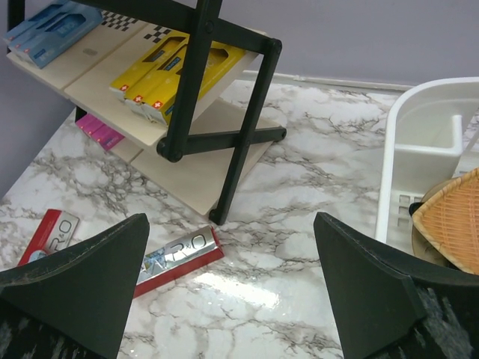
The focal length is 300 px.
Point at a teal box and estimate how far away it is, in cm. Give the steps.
Location: (43, 48)
Endpoints: (52, 24), (69, 46)
Span in the image = √((69 − 52)² + (46 − 24)²) = 28 px
Real span ≈ 4.8 cm
Distance = focal length × real span ÷ span in the image = 300 × 4.8 ÷ 28 = 51.4 cm
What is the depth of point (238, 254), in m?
0.507
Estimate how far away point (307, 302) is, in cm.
44.5
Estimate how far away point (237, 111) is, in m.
0.646
